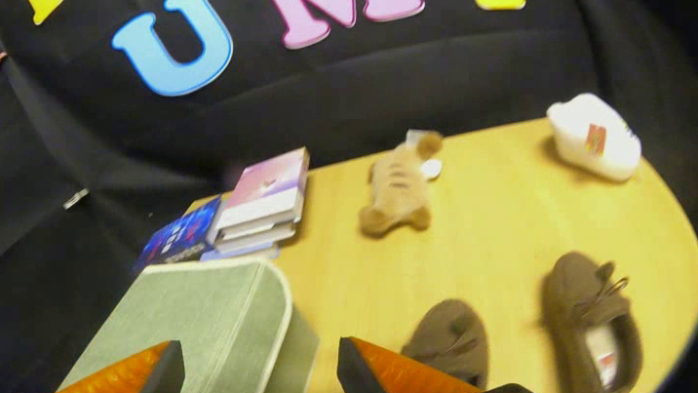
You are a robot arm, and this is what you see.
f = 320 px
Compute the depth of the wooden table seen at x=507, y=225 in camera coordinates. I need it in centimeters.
44.8
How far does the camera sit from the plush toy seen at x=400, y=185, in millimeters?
521
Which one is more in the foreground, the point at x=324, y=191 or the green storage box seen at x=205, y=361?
green storage box seen at x=205, y=361
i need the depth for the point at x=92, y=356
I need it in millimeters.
222
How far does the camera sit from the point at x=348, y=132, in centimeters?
80.2
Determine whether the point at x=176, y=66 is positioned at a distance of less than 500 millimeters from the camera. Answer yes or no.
no
